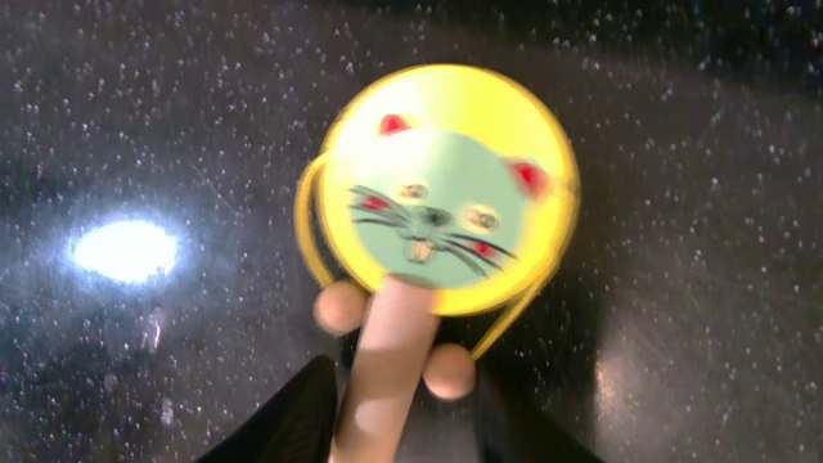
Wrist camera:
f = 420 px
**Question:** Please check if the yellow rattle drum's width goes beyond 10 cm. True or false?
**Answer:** false

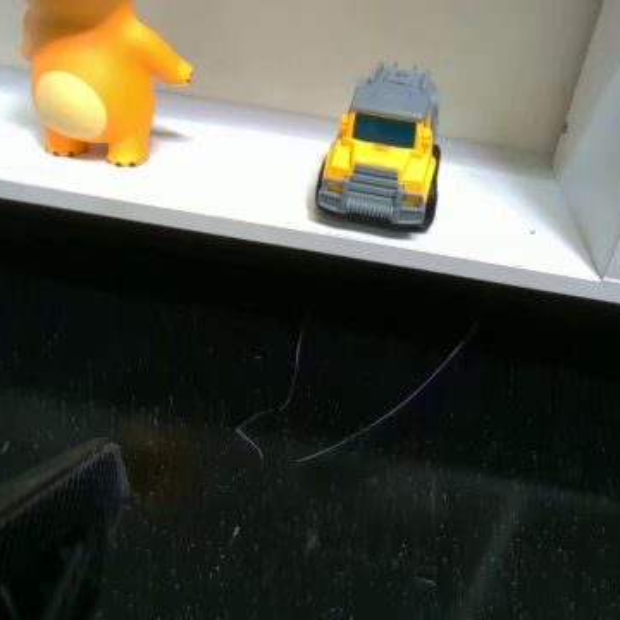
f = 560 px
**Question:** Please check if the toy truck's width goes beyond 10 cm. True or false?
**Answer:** false

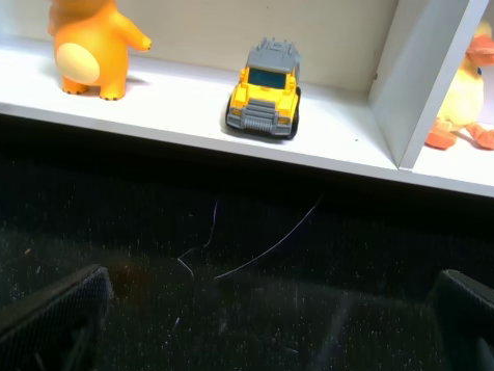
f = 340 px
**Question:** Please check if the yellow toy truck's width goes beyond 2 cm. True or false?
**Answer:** true

